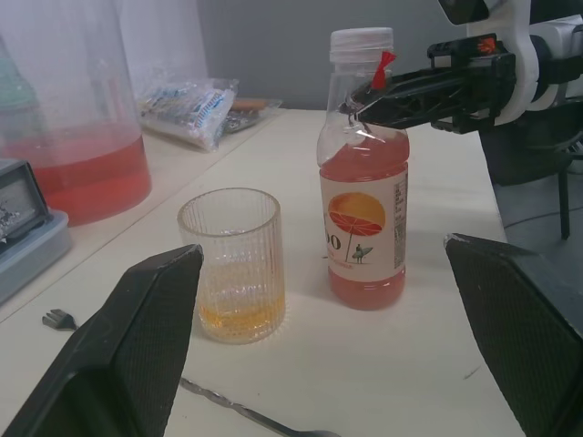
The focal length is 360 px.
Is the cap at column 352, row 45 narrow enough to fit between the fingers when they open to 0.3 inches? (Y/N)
N

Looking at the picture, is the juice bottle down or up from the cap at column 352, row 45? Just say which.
Down

